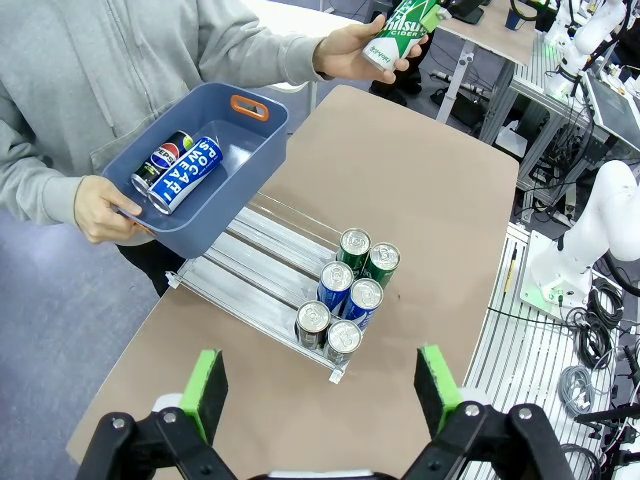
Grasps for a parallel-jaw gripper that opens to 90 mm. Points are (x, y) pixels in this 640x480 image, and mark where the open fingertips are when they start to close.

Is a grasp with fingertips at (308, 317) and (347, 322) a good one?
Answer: No

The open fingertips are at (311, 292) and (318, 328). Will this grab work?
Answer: No

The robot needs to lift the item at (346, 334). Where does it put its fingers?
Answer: [[295, 307], [333, 312]]

